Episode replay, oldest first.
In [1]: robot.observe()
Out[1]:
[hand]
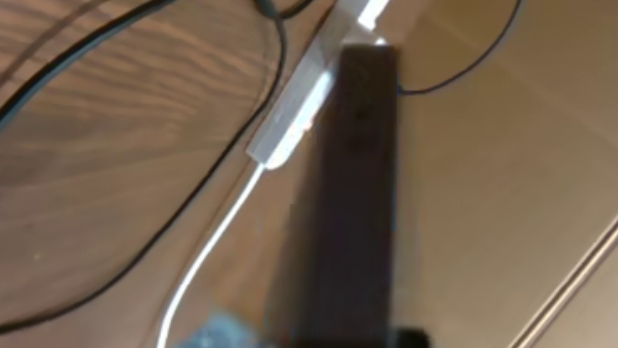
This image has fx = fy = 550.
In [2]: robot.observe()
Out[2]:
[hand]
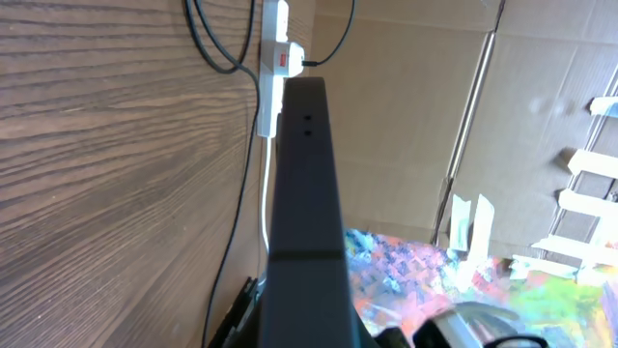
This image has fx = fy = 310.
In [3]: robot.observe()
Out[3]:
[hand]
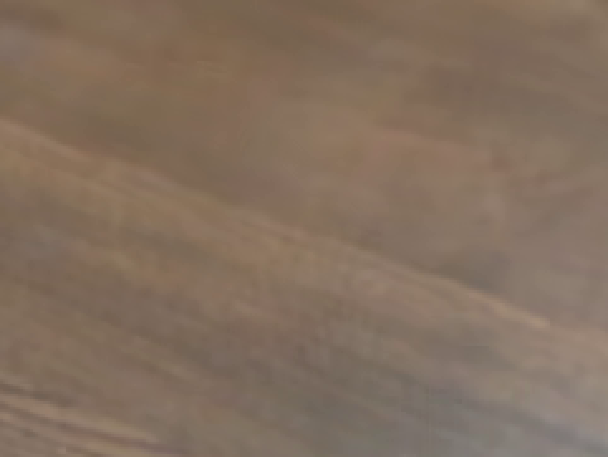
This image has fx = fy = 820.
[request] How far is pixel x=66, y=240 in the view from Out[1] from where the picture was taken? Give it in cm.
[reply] 31.9 centimetres, roughly.
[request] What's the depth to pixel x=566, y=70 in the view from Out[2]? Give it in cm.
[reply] Roughly 75.2 centimetres from the viewpoint.
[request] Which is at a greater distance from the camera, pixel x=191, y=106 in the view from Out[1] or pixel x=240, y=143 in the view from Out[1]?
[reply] Pixel x=240, y=143 in the view from Out[1] lies farther out.
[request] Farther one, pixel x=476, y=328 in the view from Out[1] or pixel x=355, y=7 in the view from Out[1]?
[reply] Pixel x=476, y=328 in the view from Out[1], it's more distant.
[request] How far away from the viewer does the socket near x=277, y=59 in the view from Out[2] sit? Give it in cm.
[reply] Around 45.7 centimetres.
